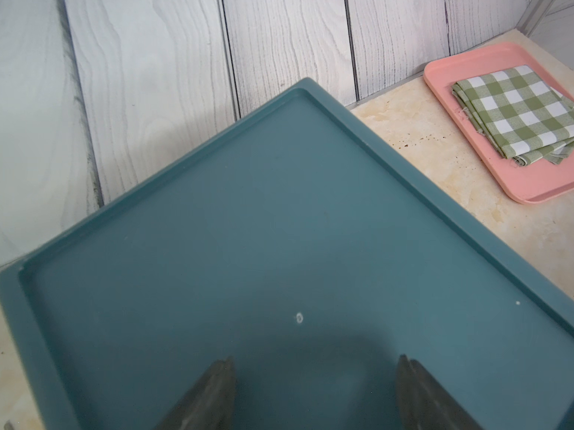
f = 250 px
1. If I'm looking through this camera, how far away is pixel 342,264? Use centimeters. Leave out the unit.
10.9
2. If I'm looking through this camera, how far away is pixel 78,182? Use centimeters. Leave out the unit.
34.5
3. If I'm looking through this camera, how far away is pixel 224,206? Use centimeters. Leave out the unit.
13.0
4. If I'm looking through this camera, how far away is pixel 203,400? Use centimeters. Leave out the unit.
7.1
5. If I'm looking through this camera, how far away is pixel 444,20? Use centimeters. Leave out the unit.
43.0
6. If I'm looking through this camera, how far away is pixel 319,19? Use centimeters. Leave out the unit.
33.6
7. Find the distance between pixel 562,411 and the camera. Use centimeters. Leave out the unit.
7.8
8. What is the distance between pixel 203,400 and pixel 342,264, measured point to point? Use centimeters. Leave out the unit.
6.8
